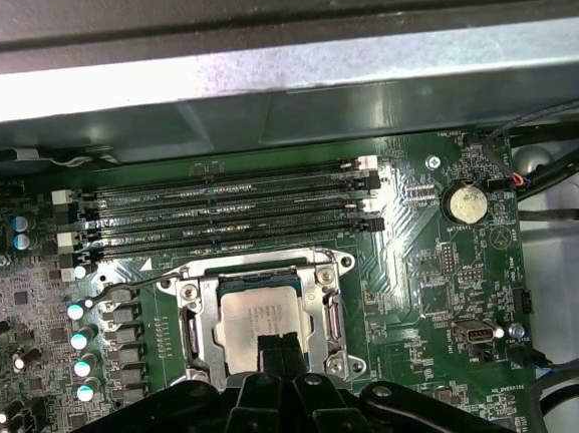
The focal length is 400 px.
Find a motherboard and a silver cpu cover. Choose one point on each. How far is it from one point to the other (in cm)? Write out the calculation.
Motherboard: at (113, 285), depth ≈ 20.3 cm
Silver cpu cover: at (223, 322), depth ≈ 19.9 cm
Gap in the image plane ≈ 5.9 cm
Depth gap = 20.3 - 19.9 = 0.4 cm
Distance = sqrt(gap in the image plane^2 + depth gap^2) = sqrt(5.9^2 + 0.4^2) = 5.9 cm
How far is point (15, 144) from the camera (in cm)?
14.8
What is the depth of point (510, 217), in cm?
21.2
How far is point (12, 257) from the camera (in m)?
0.203
